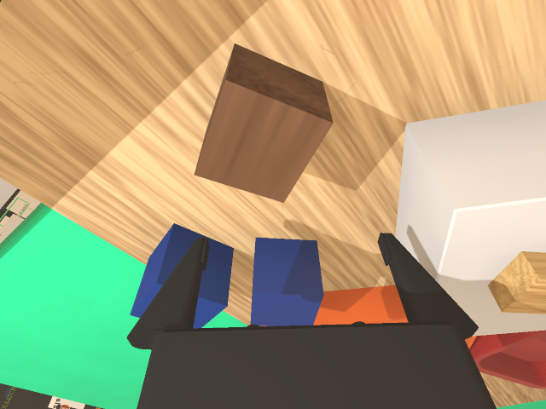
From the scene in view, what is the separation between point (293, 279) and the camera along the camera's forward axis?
0.192 meters

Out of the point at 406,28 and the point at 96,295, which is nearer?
the point at 406,28

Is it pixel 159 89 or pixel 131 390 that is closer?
pixel 159 89

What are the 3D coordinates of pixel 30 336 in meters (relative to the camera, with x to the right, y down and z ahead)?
(-0.230, 0.125, 0.313)

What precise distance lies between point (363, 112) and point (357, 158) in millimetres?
26

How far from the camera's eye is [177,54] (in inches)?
5.25

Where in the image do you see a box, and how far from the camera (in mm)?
(475, 204), 113 mm

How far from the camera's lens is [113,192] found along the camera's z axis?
18.5 cm

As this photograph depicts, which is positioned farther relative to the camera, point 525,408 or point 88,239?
point 525,408

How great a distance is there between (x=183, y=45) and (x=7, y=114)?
92 millimetres

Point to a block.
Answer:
[263, 126]

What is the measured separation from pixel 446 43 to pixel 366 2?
1.47 inches

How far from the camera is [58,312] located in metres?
0.281

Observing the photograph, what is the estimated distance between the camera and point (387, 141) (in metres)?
0.162

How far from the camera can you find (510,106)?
14.9cm

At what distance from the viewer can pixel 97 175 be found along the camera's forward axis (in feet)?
0.580

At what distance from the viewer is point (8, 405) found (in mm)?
479

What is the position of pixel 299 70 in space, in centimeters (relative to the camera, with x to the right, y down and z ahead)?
(1.1, -5.6, 13.8)

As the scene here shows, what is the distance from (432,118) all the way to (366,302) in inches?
5.73
